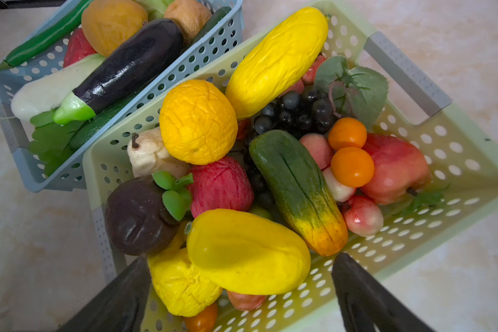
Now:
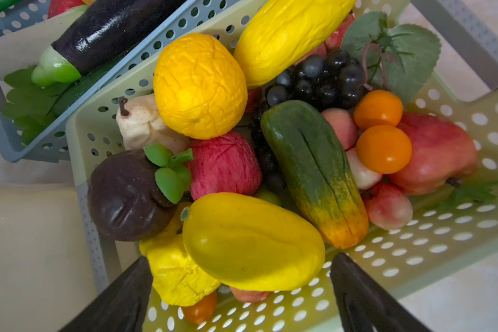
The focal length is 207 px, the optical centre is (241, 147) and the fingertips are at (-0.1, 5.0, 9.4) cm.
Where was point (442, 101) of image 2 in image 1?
[398, 124]
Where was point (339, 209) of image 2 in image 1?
[319, 219]
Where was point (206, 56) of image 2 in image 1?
[203, 99]
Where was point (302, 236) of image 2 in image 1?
[287, 243]
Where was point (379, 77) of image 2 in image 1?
[346, 106]
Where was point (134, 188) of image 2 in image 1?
[145, 208]
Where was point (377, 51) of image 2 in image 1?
[342, 86]
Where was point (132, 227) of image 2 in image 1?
[143, 242]
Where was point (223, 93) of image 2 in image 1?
[217, 127]
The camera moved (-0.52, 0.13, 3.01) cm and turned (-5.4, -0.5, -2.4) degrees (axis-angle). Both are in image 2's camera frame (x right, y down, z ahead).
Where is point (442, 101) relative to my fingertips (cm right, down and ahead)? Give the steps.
In image 1: (398, 124)
Lens distortion: small
Without the rotation = (398, 124) rotated by (5.4, 0.5, 2.4) degrees = (404, 111)
Disparity in x = 404 - 442 = -38 px
Pixels from centre = 404 - 241 = 163 px
Depth = (focal length * move right - pixels from centre * move ahead) / disparity = (207 * (-0.52) - 163 * 3.01) / (-38) = (-107.64 - 490.63) / (-38) = -598.27 / (-38) = 15.7 cm
Right of the camera ~ 15.4 cm
Down from the camera ~ -3.3 cm
Offset = (right, down, depth) - fingertips = (15.4, -3.3, 15.7) - (-0.1, 5.0, 9.4) = (15.5, -8.3, 6.3) cm
Is that point where the fingertips would close? no
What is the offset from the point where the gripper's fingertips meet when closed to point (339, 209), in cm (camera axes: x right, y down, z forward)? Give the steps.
In image 1: (319, 219)
Lens distortion: small
Without the rotation = (319, 219) rotated by (5.4, 0.5, 2.4) degrees = (316, 201)
Disparity in x = 316 - 339 = -23 px
Pixels from centre = 316 - 241 = 75 px
Depth = (focal length * move right - pixels from centre * move ahead) / disparity = (207 * (-0.52) - 75 * 3.01) / (-23) = (-107.64 - 225.75) / (-23) = -333.39 / (-23) = 14.5 cm
Right of the camera ~ 6.9 cm
Down from the camera ~ 4.1 cm
Offset = (right, down, depth) - fingertips = (6.9, 4.1, 14.5) - (-0.1, 5.0, 9.4) = (7.0, -0.9, 5.1) cm
Is that point where the fingertips would close? no
